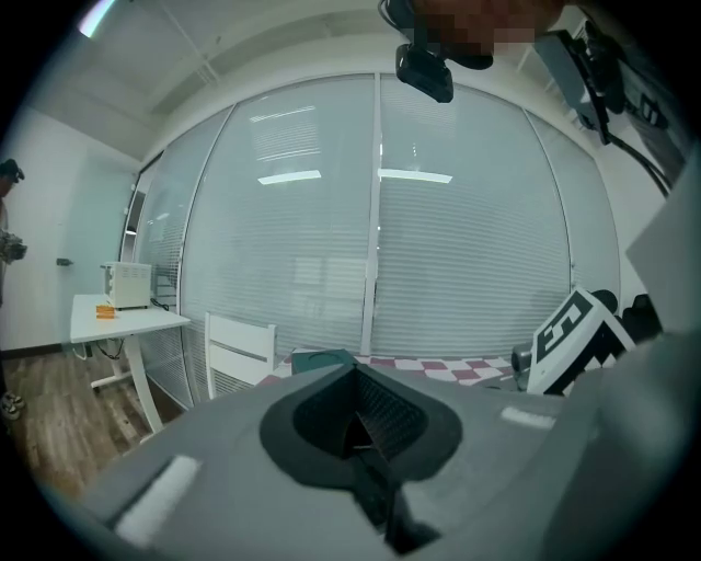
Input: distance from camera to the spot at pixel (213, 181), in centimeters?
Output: Its depth is about 68.8 cm.
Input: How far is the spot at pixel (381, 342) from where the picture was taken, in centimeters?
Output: Close to 56.1 cm.
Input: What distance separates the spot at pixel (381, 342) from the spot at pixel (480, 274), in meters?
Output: The distance is about 0.445 m.
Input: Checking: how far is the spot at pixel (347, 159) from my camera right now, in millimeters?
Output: It's 594 mm away.
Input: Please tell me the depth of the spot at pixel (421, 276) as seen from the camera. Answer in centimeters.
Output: Maybe 55.3 cm.
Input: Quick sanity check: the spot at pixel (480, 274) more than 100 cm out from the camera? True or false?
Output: False
